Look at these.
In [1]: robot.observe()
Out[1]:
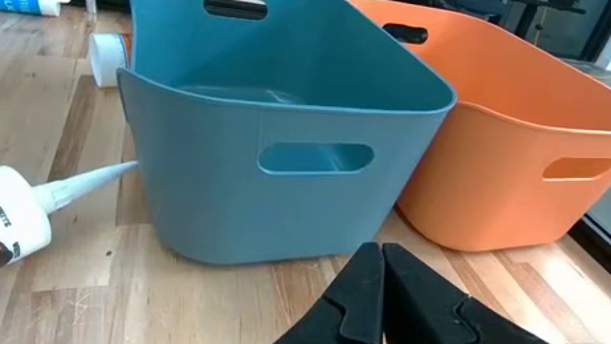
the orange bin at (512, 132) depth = 24.3 cm
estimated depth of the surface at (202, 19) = 43.0 cm
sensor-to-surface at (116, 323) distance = 22.6 cm
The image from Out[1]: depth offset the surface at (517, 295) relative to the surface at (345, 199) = 4.4 cm
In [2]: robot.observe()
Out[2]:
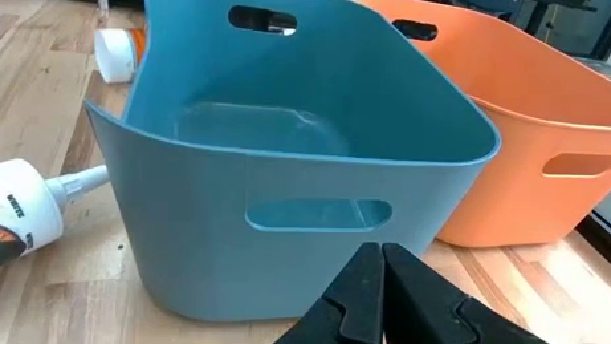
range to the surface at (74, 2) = 63.1 cm
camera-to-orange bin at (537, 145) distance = 24.7 cm
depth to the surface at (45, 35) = 51.6 cm
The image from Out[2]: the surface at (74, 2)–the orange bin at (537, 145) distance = 63.5 cm
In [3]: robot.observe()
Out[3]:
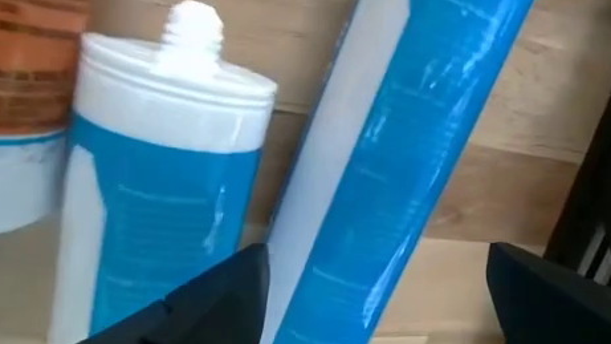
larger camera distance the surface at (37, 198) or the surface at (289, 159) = the surface at (289, 159)
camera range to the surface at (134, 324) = 6.6 cm
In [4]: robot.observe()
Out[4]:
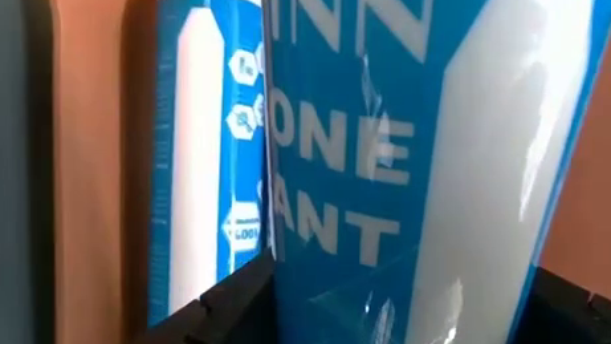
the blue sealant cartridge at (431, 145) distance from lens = 5.7 cm
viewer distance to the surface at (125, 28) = 19.2 cm
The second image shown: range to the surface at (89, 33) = 54.5 cm
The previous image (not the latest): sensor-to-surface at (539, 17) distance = 14.6 cm
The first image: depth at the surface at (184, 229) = 24.3 cm
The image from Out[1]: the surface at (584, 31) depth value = 368.5 cm
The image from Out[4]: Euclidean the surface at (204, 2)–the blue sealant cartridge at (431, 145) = 14.6 cm
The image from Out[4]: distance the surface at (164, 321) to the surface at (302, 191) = 2.9 cm
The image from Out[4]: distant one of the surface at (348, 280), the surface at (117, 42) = the surface at (117, 42)
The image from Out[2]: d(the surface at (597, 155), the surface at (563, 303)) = 10.7 cm
